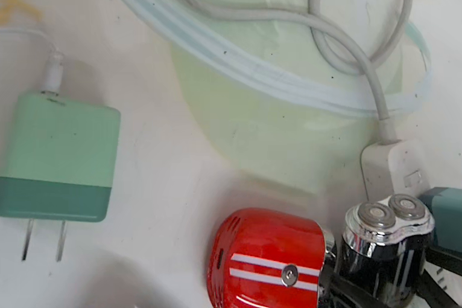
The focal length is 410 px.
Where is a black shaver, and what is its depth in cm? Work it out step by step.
Position in the image: (387, 250)
Endpoints: (342, 232), (424, 259)
Size in the image = √((424 − 342)² + (259 − 232)²) = 86 px
Physical size ≈ 5.1 cm
Distance = focal length × physical size ÷ size in the image = 410 × 5.1 ÷ 86 = 24.3 cm
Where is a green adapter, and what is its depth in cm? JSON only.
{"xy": [56, 156], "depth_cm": 16.1}
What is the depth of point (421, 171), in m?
0.288
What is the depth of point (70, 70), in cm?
19.2
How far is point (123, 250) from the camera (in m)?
0.196
